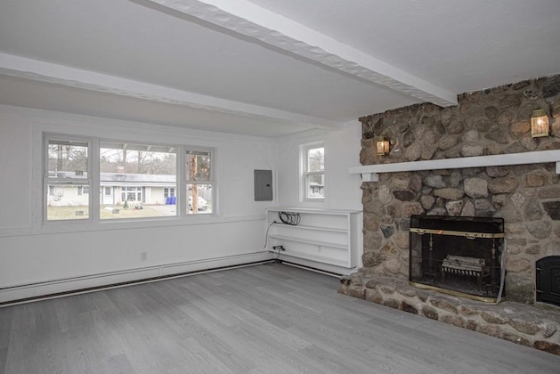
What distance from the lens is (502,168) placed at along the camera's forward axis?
3484mm

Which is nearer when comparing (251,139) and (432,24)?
(432,24)

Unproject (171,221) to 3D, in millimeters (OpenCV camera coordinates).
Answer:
(-1745, 551, 5388)

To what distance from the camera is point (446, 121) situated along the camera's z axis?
12.9 feet

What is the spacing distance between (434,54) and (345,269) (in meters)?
3.35

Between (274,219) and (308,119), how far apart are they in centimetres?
243

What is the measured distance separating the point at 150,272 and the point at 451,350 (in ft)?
13.5

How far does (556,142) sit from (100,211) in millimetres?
5514

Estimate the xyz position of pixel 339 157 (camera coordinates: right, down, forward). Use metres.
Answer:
(0.94, -0.47, 5.29)

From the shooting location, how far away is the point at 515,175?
3.41 meters

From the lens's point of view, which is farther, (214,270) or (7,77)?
(214,270)

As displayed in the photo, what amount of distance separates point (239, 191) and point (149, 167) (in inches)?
65.3

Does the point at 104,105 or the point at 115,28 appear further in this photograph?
the point at 104,105

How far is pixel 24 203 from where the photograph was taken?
166 inches

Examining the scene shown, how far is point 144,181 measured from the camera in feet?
17.3

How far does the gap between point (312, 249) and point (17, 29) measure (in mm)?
4739

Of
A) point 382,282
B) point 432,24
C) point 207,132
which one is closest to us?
point 432,24

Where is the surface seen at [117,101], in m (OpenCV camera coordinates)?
(-1.88, -1.00, 3.91)

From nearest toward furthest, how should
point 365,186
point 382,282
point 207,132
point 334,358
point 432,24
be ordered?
point 432,24 < point 334,358 < point 382,282 < point 365,186 < point 207,132

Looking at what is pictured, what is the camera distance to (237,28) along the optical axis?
6.58 ft

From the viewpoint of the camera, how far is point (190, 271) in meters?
5.50

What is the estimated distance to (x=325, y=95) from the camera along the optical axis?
3787 millimetres

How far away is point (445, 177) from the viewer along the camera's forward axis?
394 cm
